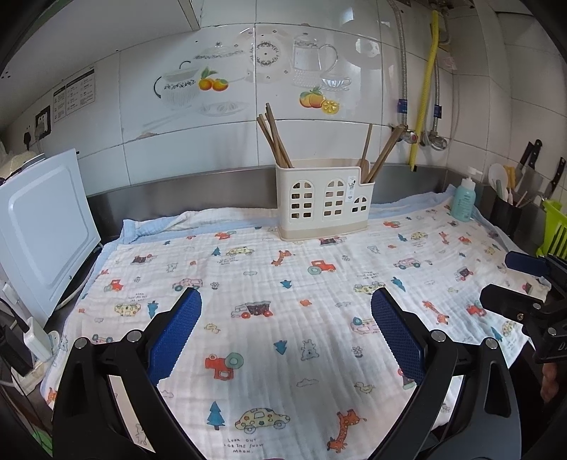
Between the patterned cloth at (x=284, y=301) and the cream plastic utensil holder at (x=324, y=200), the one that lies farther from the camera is the cream plastic utensil holder.
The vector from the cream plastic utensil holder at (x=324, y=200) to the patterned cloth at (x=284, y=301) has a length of 19.7 centimetres.
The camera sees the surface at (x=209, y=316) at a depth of 26.1 centimetres.
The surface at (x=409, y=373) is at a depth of 6.2 centimetres.
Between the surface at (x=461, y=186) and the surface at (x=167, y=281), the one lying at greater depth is the surface at (x=461, y=186).
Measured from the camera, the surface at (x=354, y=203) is 41.4 centimetres away.
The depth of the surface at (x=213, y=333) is 23.7 centimetres.
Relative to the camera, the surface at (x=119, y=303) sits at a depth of 25.7 centimetres.
